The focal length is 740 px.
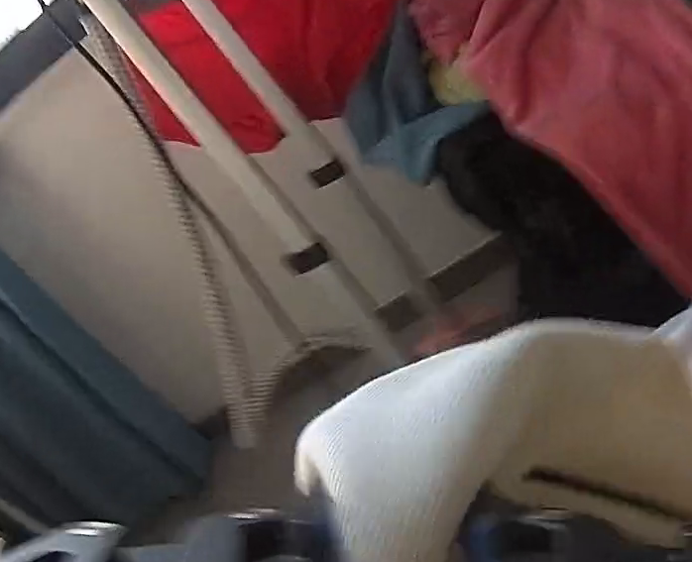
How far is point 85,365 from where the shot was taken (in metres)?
1.456

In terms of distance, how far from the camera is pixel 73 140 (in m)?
1.310

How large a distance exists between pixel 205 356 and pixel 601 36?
3.414ft

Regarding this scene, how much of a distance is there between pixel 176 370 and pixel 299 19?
90.2 cm

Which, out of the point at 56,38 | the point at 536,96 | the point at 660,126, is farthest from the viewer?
the point at 56,38

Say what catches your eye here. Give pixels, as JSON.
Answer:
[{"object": "cream garment", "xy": [441, 408]}]

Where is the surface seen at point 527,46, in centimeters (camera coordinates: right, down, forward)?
(23.0, -30.3, 89.7)

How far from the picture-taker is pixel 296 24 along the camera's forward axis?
0.893 meters

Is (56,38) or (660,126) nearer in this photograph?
(660,126)

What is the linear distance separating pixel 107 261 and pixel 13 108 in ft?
1.177

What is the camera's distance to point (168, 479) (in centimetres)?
153.9

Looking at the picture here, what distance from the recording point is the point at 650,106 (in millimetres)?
745

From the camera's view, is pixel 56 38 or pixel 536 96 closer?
pixel 536 96

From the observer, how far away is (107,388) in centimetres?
148.3

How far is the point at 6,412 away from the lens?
1404mm

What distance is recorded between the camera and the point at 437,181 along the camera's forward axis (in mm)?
1064

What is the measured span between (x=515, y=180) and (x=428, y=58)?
0.266m

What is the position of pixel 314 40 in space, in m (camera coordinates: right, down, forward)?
(-0.042, -0.306, 0.908)
